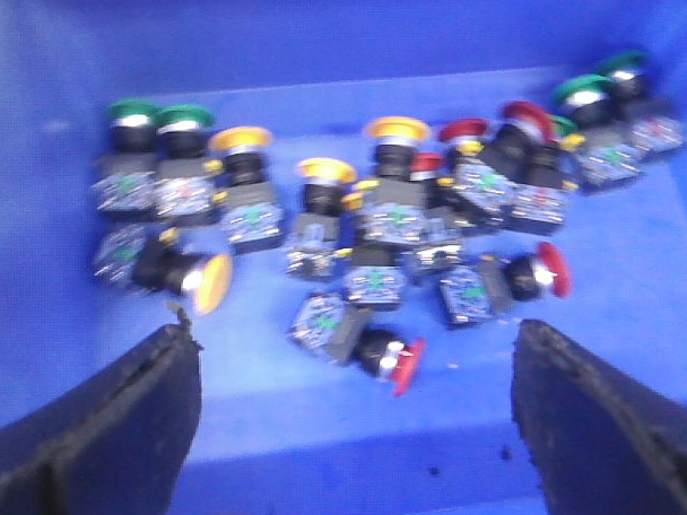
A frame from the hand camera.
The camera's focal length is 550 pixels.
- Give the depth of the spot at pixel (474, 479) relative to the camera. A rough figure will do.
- around 33 centimeters
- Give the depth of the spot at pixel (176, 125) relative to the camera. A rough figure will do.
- around 36 centimeters
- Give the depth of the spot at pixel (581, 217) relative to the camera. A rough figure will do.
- around 38 centimeters
